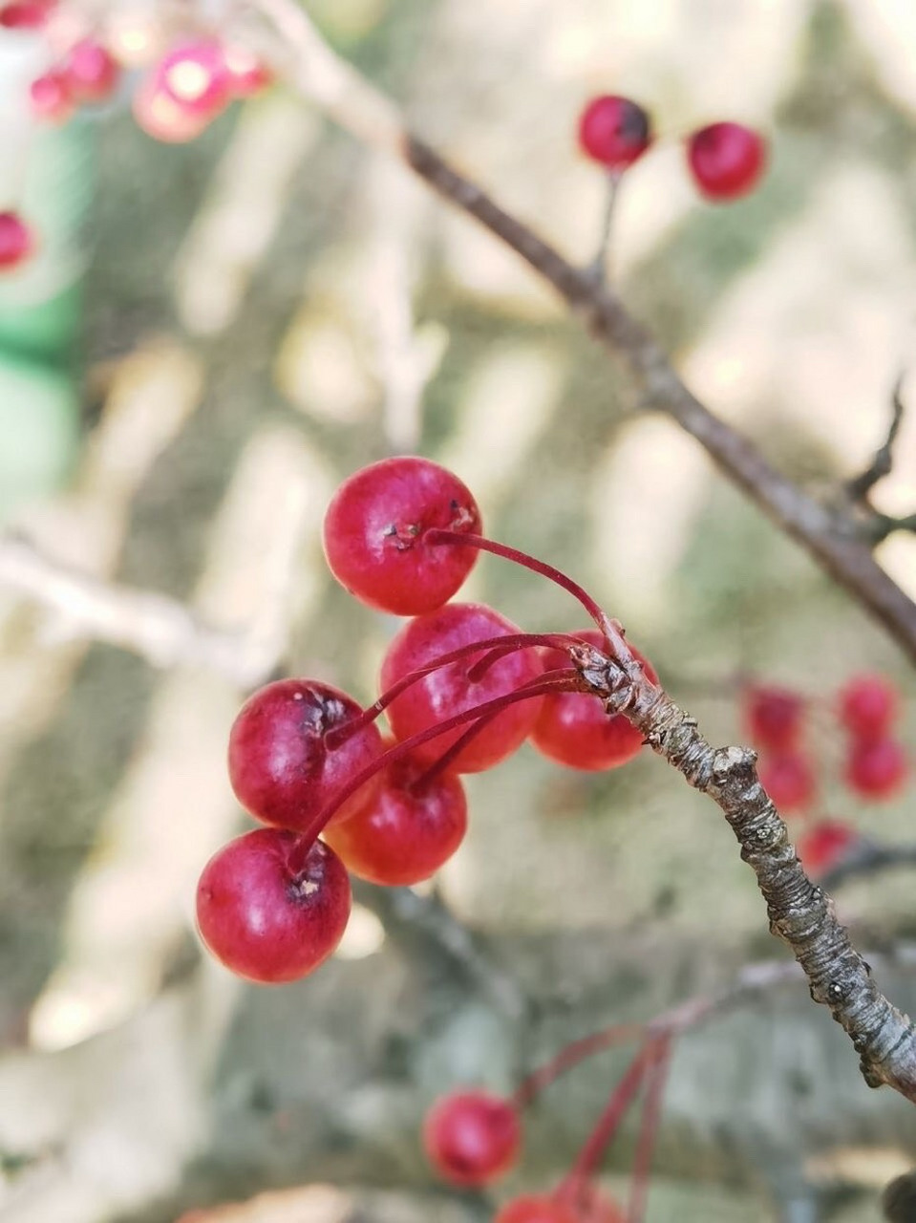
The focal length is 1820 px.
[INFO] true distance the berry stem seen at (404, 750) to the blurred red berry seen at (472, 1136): 3 inches.
